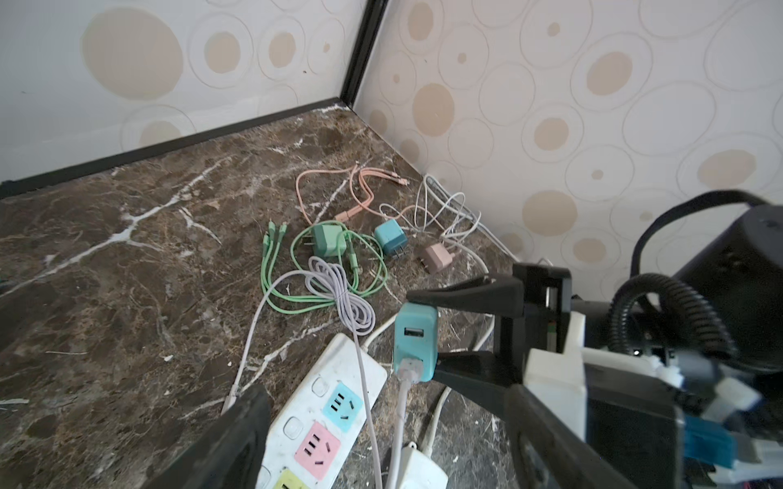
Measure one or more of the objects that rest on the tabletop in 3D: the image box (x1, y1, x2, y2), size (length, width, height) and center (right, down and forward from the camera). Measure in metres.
green charger: [312, 224, 347, 258], [0.046, 0.044, 0.027], [-0.097, -0.001, 0.413] m
blue charger: [374, 219, 408, 256], [0.049, 0.039, 0.035], [-0.006, -0.006, 0.463] m

